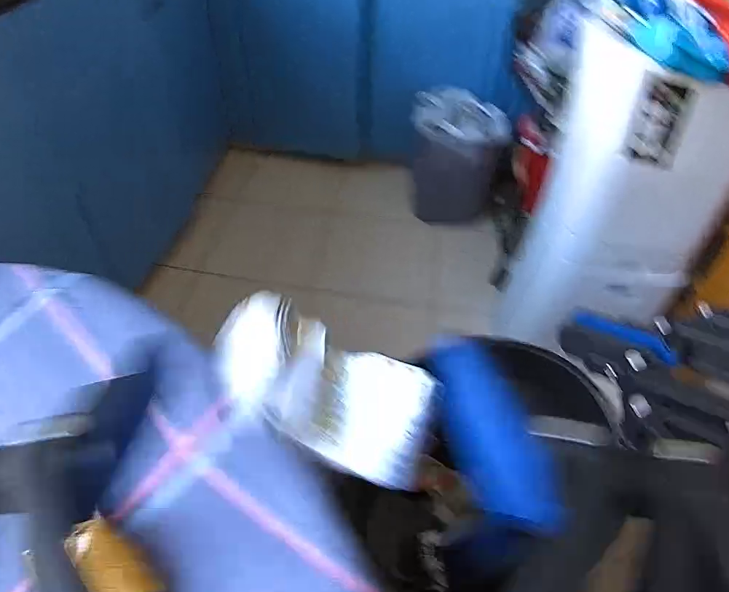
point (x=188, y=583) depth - 16.8 cm.
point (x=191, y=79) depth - 102.6 cm.
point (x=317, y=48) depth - 110.1 cm.
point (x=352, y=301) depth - 105.9 cm.
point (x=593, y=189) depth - 61.2 cm.
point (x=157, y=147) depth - 93.0 cm.
